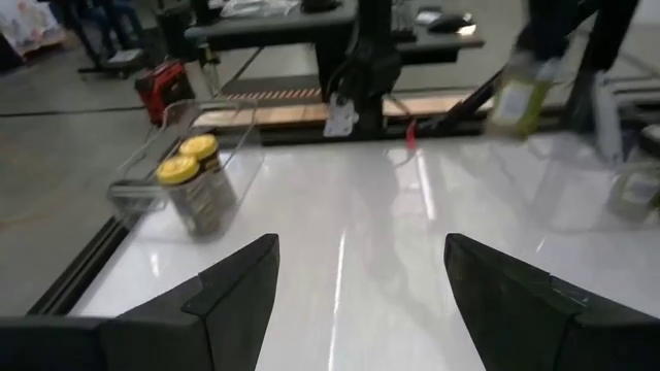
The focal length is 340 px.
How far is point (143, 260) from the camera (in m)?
0.445
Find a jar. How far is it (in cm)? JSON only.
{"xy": [187, 183], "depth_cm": 41.0}
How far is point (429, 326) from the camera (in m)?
0.332
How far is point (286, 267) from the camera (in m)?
0.410
